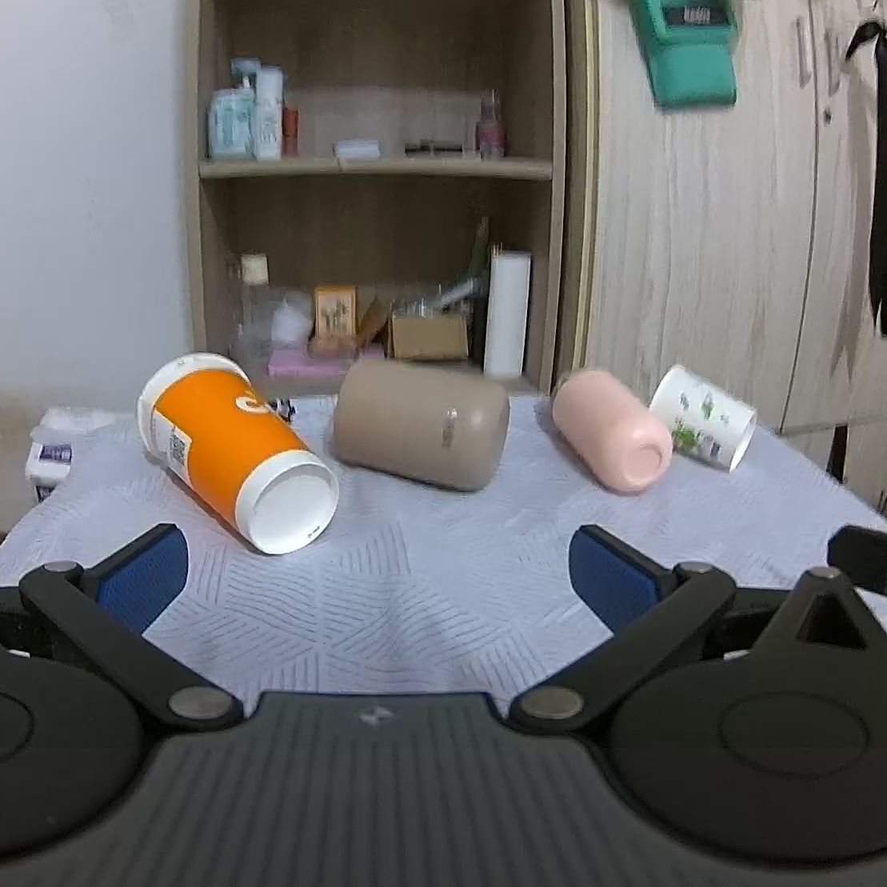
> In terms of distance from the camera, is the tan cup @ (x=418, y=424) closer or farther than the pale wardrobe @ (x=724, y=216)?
closer
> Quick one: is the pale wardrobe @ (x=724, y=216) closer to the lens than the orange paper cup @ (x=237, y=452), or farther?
farther
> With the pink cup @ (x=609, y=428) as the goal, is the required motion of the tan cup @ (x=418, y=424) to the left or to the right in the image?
right
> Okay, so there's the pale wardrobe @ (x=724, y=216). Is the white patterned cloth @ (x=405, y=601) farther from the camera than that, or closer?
closer
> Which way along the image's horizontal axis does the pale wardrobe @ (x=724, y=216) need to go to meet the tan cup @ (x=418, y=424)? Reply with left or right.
left
